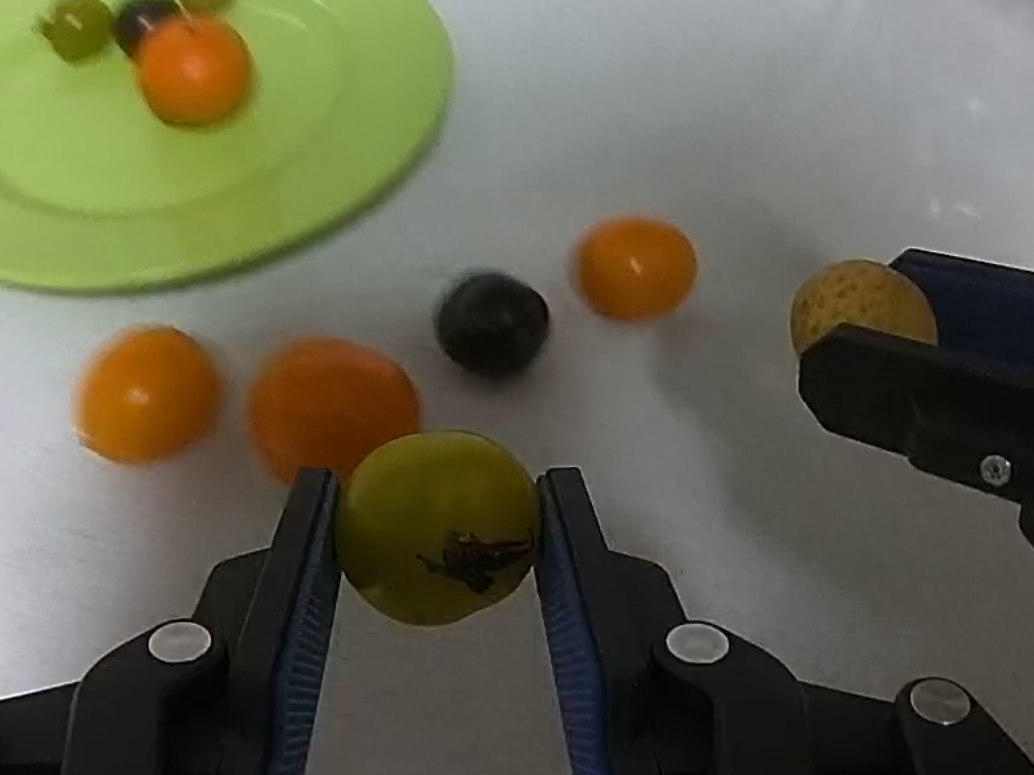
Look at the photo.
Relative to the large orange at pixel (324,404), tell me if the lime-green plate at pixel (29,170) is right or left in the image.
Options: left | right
left

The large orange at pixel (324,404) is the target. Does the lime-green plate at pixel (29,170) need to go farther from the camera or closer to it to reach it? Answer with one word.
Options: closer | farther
closer

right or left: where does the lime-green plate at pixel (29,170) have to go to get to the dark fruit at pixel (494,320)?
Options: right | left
right

